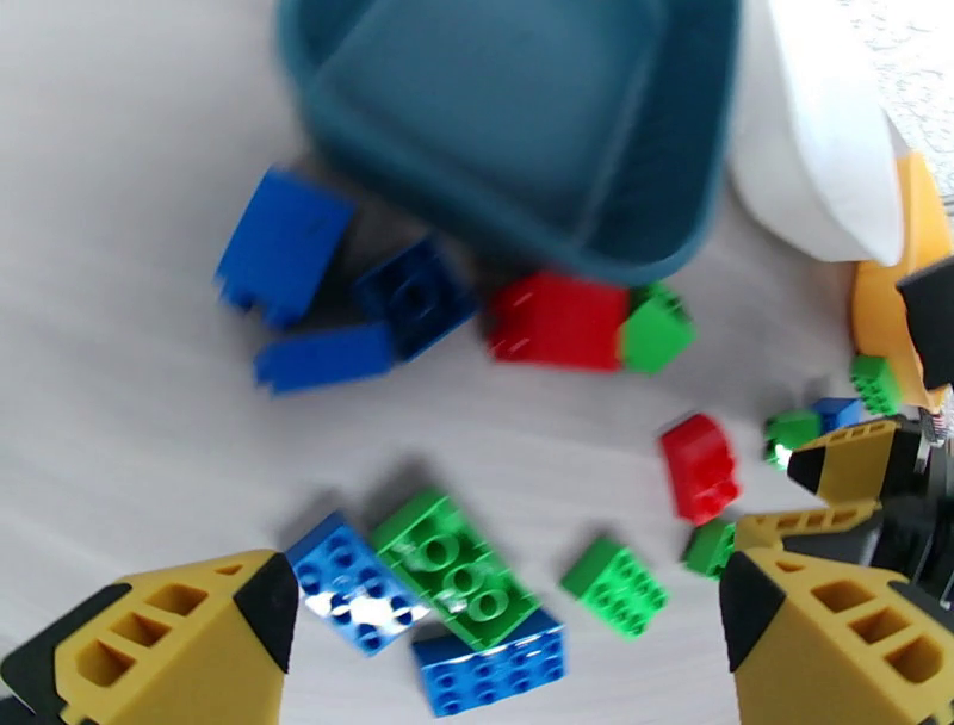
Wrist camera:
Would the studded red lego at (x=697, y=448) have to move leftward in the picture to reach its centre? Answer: Yes.
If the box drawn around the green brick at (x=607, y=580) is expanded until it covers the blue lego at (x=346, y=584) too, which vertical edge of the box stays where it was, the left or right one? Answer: Right.
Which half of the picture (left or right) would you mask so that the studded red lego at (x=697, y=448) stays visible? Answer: Left.
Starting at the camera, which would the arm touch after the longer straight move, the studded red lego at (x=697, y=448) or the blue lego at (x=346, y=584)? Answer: The studded red lego.
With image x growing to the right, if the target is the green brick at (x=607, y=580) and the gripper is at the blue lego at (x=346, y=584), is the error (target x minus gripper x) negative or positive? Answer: Positive.
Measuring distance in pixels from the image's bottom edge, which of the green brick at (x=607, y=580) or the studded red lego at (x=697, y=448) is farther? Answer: The studded red lego.
